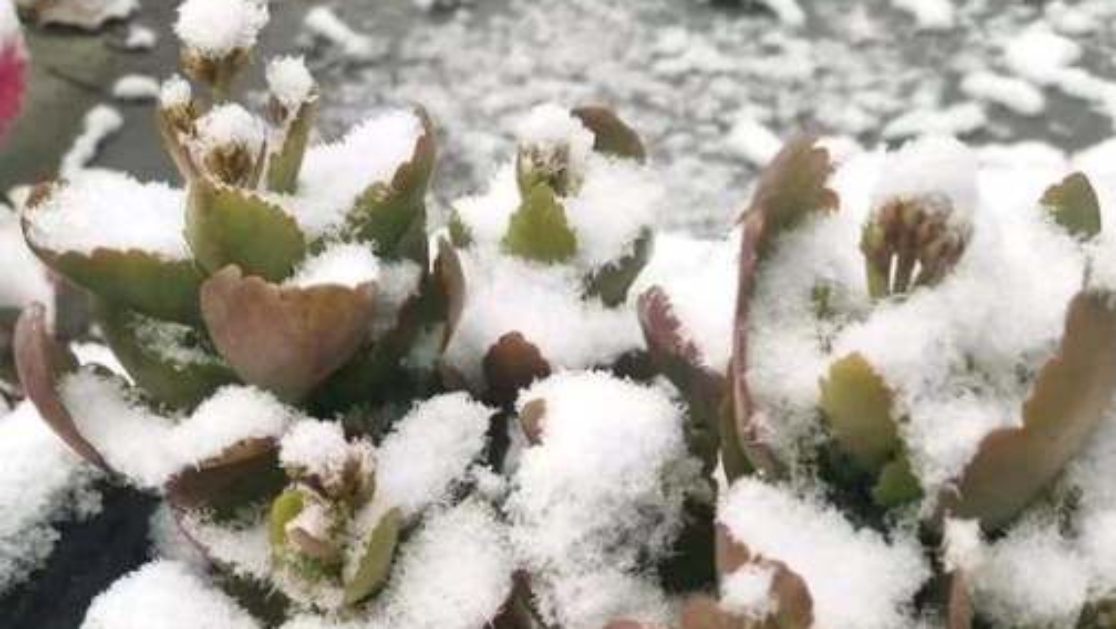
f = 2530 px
<question>Across, is the succulent rosette at column 554, row 253 bigger than 8 cm? (yes/no)</question>
<answer>No.</answer>
<question>What is the longest measurement of the reddish succulent leaf at column 760, row 233? Answer in a sentence.</question>
<answer>End to end, the reddish succulent leaf at column 760, row 233 spans about 6.1 cm.</answer>
<question>How far should the jaws open to grab the succulent plant at column 255, row 238? Answer in a sentence.</question>
<answer>For the succulent plant at column 255, row 238, the width is 8.0 cm.</answer>
<question>What depth would a depth sensor at the camera report for the green succulent leaf at column 1052, row 413? Answer in a sentence.</question>
<answer>In camera coordinates, the green succulent leaf at column 1052, row 413 has a depth of 45.6 cm.</answer>
<question>What length does the succulent rosette at column 554, row 253 have? Answer in a sentence.</question>
<answer>From one end to the other, the succulent rosette at column 554, row 253 is roughly 6.8 cm.</answer>
<question>What depth would a depth sensor at the camera report for the succulent plant at column 255, row 238? Answer in a sentence.</question>
<answer>The distance from the camera to the succulent plant at column 255, row 238 is 51.2 cm.</answer>
<question>distance from camera to the succulent rosette at column 554, row 253? Answer in a sentence.</question>
<answer>The depth of the succulent rosette at column 554, row 253 is 54.9 cm.</answer>
